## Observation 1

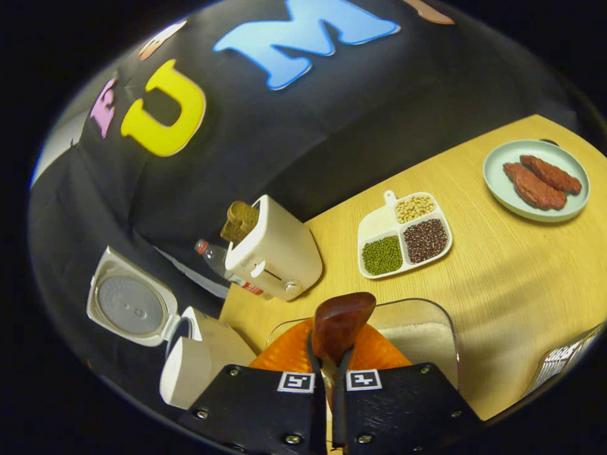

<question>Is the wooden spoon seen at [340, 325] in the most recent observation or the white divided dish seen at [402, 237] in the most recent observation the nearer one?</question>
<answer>Closer: the wooden spoon</answer>
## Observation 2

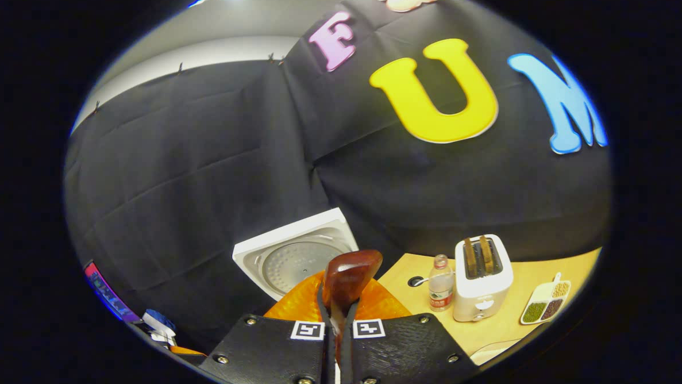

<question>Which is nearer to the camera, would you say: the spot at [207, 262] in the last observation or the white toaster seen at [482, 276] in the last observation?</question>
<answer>The white toaster seen at [482, 276] in the last observation is closer.</answer>
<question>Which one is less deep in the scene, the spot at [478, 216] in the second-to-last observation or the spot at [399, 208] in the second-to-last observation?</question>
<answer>Pretty sure it's the spot at [478, 216] in the second-to-last observation.</answer>
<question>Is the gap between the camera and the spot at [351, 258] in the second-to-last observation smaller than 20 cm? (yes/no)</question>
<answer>No</answer>
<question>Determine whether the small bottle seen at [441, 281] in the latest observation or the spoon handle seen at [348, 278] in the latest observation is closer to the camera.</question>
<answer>The spoon handle sits closer.</answer>
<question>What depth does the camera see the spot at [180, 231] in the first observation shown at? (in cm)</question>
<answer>Its depth is about 64 cm.</answer>
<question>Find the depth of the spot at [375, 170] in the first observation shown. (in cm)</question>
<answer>That's 43 cm.</answer>
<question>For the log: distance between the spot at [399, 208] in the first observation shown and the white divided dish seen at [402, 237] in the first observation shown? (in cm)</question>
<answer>They're about 8 cm apart.</answer>
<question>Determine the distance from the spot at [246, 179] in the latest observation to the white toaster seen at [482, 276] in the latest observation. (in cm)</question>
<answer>About 91 cm, straight-line.</answer>
